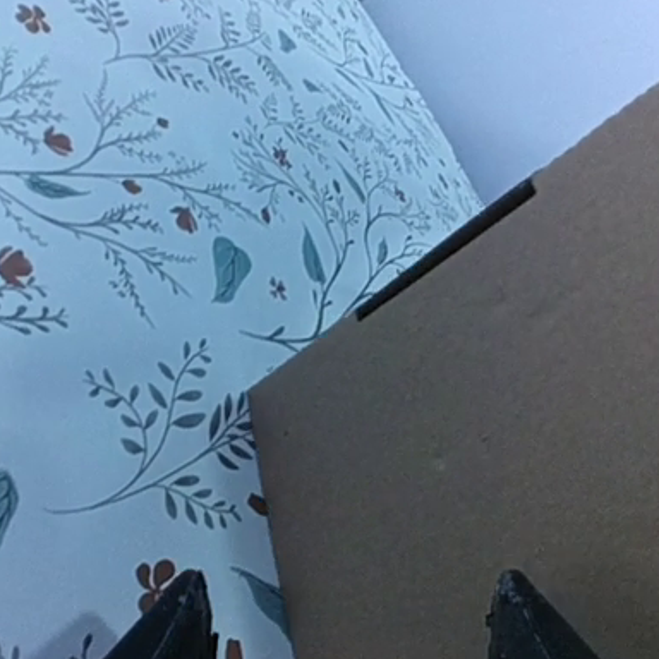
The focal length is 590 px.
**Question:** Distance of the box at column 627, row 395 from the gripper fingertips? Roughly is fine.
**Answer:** Roughly 3 inches

